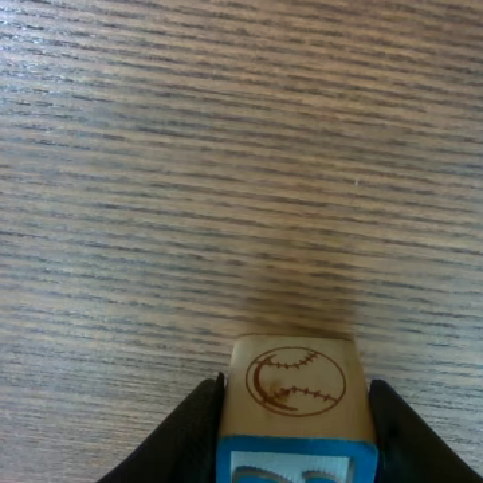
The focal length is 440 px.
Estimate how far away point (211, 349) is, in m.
0.105
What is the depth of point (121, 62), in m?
0.081
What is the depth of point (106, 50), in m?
0.080
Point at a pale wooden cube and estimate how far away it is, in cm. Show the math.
Location: (297, 427)
Edges: (224, 409), (368, 409)
Apparent size = 368 - 224 = 144 px
True size ≈ 2.7 cm
Depth = focal length * true size / apparent size = 440 * 2.7 / 144 = 8.2 cm
